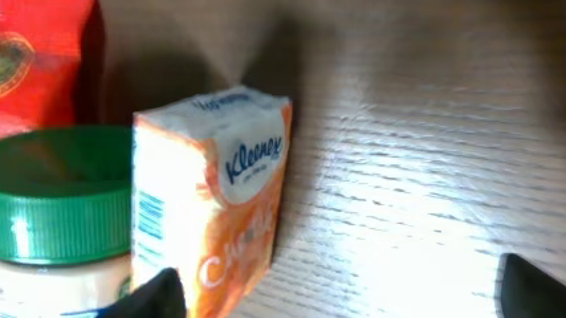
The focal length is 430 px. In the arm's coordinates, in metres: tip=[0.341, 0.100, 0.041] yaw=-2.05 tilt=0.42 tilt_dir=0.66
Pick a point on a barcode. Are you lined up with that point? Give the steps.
Barcode: at (151, 204)
Going straight down, the gripper lands at: (396, 204)
Offset right in the image ≈ -0.056 m
Offset up in the image ≈ 0.010 m
Image right, in the arm's axes = (cos(yaw), sin(yaw)) = (cos(-2.05), sin(-2.05)) = (-0.461, -0.887)
Image up, in the arm's axes = (-sin(yaw), cos(yaw)) = (0.887, -0.461)
Move = offset right · image right + offset up · image up = -0.056 · (-0.461, -0.887) + 0.010 · (0.887, -0.461) = (0.035, 0.045) m
Target = tip + move = (0.341, 0.100) + (0.035, 0.045) = (0.376, 0.145) m
Distance to move = √(0.035² + 0.045²) = 0.057 m
Lined up (within 0.02 m)? 0.057 ≥ 0.02, so no
